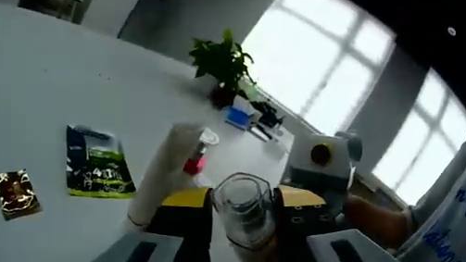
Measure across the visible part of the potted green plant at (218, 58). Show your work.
True size: about 34.1 cm
Endpoints: (206, 40), (238, 89)
Size in the image = sqrt((238 - 206)^2 + (89 - 40)^2) = 59 px
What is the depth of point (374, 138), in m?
2.020
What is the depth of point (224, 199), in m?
0.099
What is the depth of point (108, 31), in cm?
230.1
